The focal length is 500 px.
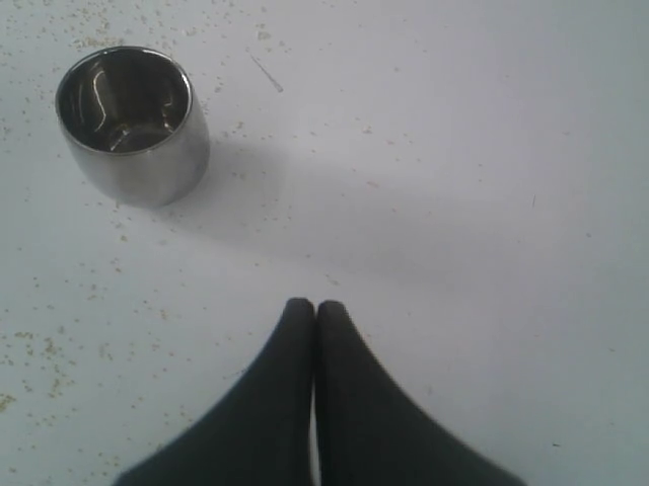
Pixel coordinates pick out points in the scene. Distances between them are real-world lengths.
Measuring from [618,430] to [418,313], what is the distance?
0.436 feet

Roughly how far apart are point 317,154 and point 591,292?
0.206 metres

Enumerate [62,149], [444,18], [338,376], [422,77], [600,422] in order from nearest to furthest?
[338,376] < [600,422] < [62,149] < [422,77] < [444,18]

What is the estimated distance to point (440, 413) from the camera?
0.292 metres

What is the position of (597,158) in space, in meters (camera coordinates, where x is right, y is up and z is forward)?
(0.205, 0.048, 0.379)

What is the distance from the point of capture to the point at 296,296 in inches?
12.36

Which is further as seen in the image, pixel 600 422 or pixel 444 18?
pixel 444 18

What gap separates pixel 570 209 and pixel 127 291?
11.95 inches

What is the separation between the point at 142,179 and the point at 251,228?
0.079 m

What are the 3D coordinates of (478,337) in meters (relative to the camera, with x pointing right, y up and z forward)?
(0.096, -0.072, 0.313)

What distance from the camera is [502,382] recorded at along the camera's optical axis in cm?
30.3

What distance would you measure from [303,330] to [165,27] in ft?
1.190

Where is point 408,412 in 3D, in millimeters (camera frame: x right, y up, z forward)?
(12, -28, 75)

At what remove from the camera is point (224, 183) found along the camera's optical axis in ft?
1.125

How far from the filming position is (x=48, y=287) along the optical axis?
0.303 meters

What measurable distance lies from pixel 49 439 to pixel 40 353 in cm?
4.7

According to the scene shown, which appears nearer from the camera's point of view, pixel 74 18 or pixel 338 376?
pixel 338 376

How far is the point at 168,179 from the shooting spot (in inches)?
11.39

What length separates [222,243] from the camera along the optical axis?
1.064 feet

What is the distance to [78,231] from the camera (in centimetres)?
31.9

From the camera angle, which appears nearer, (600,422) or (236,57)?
(600,422)

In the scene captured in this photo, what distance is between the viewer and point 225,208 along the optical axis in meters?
0.335

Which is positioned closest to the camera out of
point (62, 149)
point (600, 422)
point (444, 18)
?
point (600, 422)
